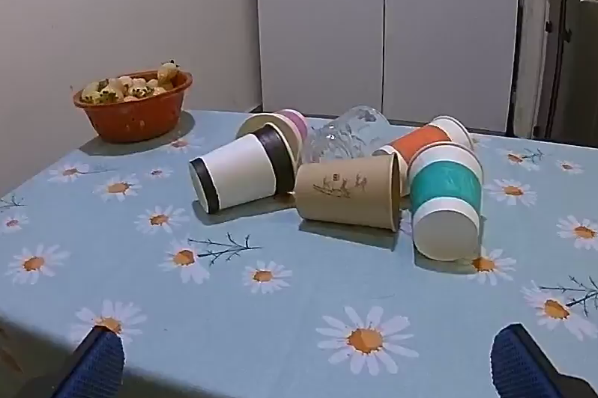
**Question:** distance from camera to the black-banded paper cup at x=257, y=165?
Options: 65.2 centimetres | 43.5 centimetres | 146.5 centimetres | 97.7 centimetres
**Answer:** 43.5 centimetres

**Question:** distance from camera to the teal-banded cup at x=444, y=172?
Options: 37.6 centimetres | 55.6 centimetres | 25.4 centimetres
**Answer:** 37.6 centimetres

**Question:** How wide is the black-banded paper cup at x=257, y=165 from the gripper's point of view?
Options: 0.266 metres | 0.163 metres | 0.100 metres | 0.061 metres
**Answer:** 0.061 metres

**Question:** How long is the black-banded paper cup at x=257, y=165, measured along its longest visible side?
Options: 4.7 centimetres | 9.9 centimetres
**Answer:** 9.9 centimetres

